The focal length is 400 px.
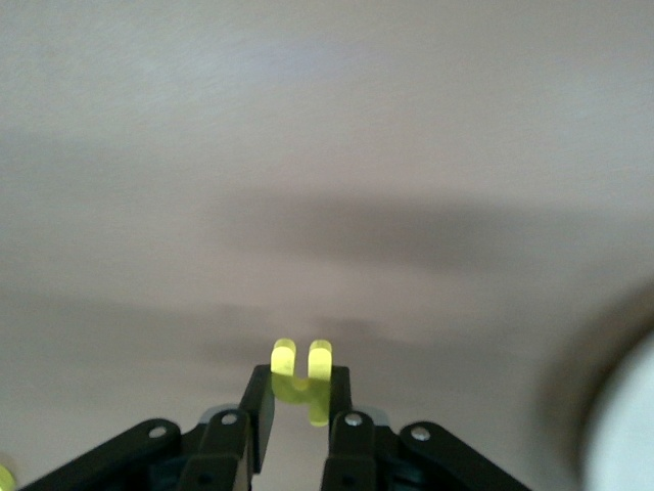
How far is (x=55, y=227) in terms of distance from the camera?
0.190m

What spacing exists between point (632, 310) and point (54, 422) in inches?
12.40

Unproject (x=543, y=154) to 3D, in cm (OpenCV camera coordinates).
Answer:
(9.9, -4.3, 18.3)

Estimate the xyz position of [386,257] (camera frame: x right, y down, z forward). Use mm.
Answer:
(28, 5, 195)

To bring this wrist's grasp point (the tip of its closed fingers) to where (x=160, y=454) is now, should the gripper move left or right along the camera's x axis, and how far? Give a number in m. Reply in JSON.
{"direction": "left", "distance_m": 0.034}

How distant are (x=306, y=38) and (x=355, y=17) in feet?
0.074

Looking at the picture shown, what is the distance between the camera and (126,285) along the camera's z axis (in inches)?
7.77

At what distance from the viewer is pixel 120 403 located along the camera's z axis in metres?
0.214

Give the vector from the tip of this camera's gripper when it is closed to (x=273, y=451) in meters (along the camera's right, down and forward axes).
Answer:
(-0.021, 0.056, 0.059)

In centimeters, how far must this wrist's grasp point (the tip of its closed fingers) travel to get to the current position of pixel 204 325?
6.9

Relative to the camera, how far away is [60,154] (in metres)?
0.181

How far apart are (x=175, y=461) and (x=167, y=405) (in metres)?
0.122

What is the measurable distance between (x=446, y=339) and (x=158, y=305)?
0.149m

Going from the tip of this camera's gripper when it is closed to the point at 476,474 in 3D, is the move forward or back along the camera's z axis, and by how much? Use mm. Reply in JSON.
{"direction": "back", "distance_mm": 70}

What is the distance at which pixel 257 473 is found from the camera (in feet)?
0.421

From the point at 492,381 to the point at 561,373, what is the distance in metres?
0.037

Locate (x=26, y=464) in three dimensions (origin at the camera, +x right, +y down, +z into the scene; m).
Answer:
(-0.173, 0.124, 0.224)

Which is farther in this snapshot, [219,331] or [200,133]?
[219,331]

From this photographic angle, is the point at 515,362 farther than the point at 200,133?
Yes

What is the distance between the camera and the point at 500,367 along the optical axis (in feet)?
0.687

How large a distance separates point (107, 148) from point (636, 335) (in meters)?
0.278

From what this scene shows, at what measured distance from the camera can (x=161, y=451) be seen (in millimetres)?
104

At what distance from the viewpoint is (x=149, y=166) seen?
0.600 ft

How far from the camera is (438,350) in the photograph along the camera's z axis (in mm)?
207
